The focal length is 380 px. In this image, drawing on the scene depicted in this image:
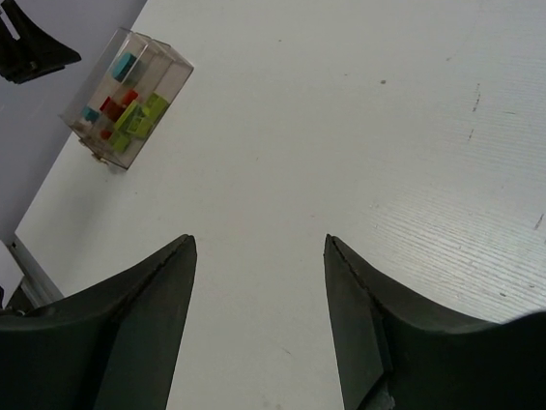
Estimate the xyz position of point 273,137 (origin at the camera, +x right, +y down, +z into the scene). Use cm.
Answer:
(0.1, -9.2, 51.7)

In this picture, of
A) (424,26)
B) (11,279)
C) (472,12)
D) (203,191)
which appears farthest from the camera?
(11,279)

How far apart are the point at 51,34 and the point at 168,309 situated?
942 millimetres

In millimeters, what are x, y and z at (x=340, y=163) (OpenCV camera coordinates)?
(79, -48, 443)

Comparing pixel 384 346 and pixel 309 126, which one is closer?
pixel 384 346

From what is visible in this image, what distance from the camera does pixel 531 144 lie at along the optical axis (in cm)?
33.8

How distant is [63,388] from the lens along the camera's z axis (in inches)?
2.39

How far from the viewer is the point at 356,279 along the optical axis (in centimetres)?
9.9

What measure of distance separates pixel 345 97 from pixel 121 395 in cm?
44.8

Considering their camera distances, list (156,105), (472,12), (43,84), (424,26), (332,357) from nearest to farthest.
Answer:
1. (332,357)
2. (472,12)
3. (424,26)
4. (156,105)
5. (43,84)

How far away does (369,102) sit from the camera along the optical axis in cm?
45.1

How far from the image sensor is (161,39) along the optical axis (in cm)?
80.0

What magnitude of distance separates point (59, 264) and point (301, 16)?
2.006 feet

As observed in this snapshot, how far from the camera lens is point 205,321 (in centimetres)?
47.1

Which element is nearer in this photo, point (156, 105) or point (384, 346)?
point (384, 346)

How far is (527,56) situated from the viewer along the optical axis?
1.205 feet

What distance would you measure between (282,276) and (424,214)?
0.17 meters

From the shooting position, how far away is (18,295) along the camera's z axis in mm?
741

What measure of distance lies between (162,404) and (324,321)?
295mm

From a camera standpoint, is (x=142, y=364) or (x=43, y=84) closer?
(x=142, y=364)

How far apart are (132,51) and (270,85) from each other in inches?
14.36

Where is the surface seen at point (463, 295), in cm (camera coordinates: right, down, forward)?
(16.5, 7.8, 32.5)

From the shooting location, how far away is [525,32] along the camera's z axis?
37.7 cm
